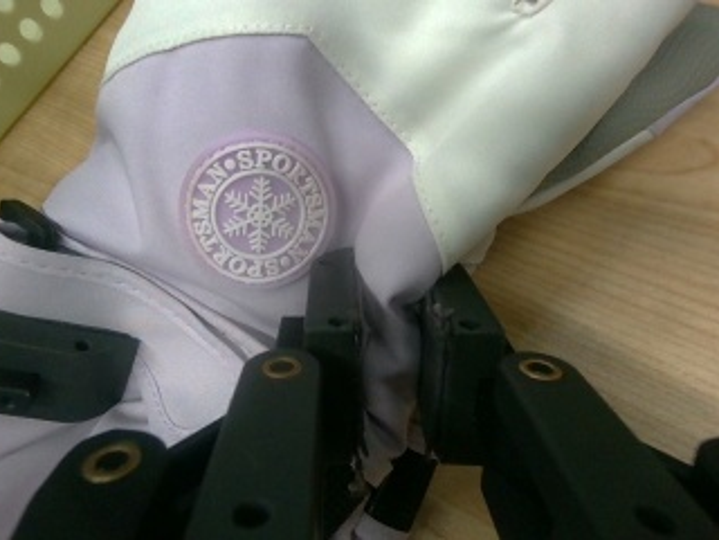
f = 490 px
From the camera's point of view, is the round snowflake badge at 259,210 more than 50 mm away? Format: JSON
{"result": true}

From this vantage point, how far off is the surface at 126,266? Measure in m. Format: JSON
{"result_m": 0.093}

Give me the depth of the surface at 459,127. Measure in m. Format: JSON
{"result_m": 0.086}

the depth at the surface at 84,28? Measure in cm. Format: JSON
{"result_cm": 22.9}

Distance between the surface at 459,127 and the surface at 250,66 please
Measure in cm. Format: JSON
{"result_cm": 3.7}

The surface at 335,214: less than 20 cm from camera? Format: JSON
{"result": true}

